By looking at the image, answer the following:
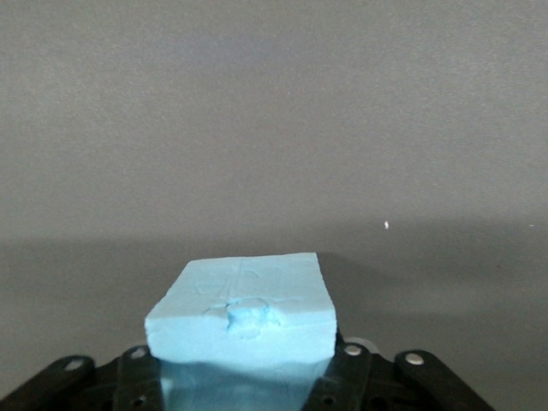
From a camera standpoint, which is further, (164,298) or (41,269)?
(41,269)

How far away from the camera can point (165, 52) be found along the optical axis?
156 mm

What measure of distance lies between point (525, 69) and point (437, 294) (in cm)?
11.5

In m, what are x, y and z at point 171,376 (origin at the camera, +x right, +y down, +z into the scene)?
(-0.034, 0.054, 0.107)

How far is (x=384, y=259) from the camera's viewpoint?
0.167 m

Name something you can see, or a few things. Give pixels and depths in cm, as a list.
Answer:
- small sky-blue foam cube (243, 312): 10.5 cm

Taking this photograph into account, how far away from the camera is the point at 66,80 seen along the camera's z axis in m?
0.159

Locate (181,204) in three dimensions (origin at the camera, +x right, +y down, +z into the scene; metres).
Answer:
(-0.047, -0.002, 0.165)

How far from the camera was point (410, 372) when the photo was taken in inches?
3.97

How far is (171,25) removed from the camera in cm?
15.4

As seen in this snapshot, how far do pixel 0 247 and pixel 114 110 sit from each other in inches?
3.68

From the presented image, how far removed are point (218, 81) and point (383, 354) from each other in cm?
16.1

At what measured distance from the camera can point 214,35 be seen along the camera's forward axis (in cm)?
15.4

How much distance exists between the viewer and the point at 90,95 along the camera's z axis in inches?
6.28

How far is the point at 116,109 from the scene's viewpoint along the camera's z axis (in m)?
0.160

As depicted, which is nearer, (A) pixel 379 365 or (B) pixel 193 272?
(A) pixel 379 365

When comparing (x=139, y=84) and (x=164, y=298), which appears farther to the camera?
(x=139, y=84)

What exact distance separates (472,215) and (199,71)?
15.0 centimetres
